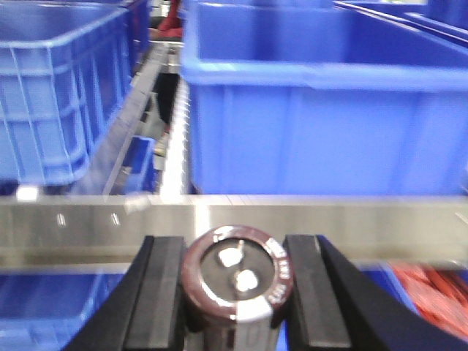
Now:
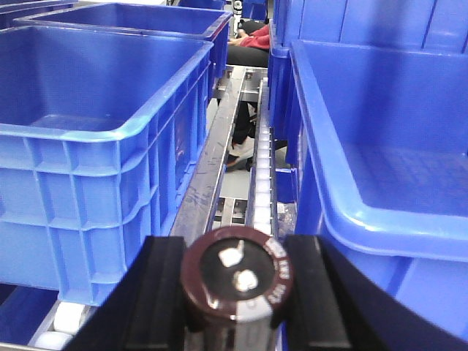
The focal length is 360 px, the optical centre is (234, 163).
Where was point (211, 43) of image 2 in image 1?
[127, 9]
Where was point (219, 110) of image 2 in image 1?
[143, 71]
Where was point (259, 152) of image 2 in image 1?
[178, 100]
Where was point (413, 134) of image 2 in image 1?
hidden
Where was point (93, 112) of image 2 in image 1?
hidden
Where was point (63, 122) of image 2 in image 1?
out of view
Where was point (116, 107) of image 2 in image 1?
hidden
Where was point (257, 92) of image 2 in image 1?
[182, 65]
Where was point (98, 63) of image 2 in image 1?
[27, 33]
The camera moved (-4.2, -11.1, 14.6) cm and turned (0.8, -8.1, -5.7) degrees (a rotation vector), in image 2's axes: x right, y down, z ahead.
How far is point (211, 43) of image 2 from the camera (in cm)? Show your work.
Same point in image 1: (127, 9)
Lens distortion: small
With the camera's turn undone = (127, 9) rotated by (-0.8, 8.1, 5.7) degrees = (196, 12)
Shift in y = 12 − 43 = -31 px
Pixels from centre = 12 − 163 = -151 px
Depth = (focal length × move down − pixels from centre × move ahead) / shift = (360 × (-11.1) − (-151) × 14.6) / (-31) = (-3996 − (-2204.6)) / (-31) = -1791.4 / (-31) = 57.8 cm
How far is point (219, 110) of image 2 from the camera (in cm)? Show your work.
Same point in image 1: (143, 71)
Lens distortion: small
With the camera's turn undone = (143, 71) rotated by (-0.8, 8.1, 5.7) degrees = (205, 73)
Shift in y = 73 − 110 = -37 px
Pixels from centre = 73 − 163 = -90 px
Depth = (focal length × move down − pixels from centre × move ahead) / shift = (360 × (-11.1) − (-90) × 14.6) / (-37) = (-3996 − (-1314)) / (-37) = -2682 / (-37) = 72.5 cm
